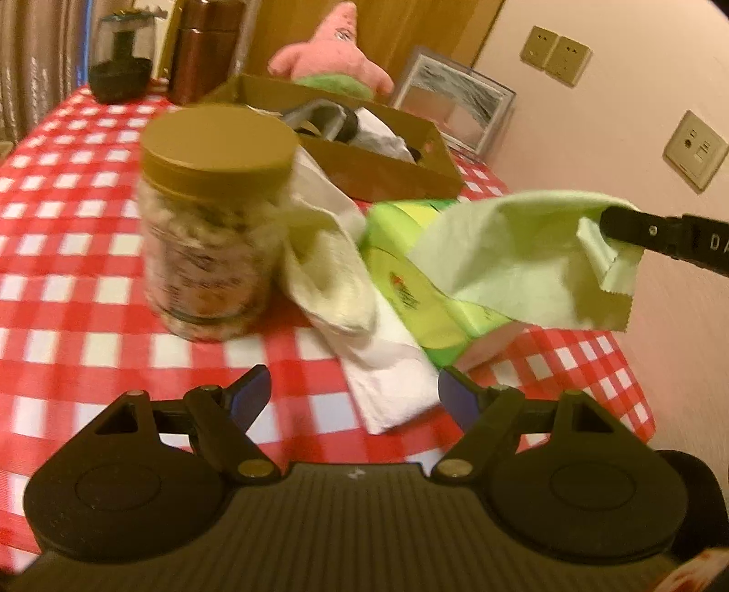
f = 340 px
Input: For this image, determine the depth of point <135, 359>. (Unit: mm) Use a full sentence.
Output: Measured from the camera, point <135, 359> is 193 millimeters away.
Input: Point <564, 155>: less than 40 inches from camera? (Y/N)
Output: Y
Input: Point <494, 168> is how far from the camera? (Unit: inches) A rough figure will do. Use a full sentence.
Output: From the lens, point <494, 168> is about 25 inches away.
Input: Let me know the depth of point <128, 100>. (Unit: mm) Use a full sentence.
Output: The z-distance from the camera to point <128, 100> is 423 millimeters.
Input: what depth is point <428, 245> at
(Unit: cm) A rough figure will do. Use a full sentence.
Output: The distance from the camera to point <428, 245> is 21 centimeters.
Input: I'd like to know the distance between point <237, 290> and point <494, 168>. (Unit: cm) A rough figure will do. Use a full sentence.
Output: Measured point to point, point <237, 290> and point <494, 168> are 61 centimeters apart.
